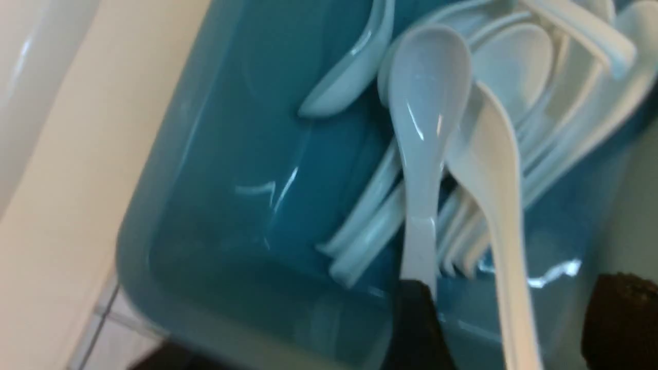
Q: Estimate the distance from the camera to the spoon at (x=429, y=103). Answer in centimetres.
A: 21.4 cm
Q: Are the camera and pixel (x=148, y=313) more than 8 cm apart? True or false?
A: true
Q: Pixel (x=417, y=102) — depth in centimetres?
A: 21.4 cm
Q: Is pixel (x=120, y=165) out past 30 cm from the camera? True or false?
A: false
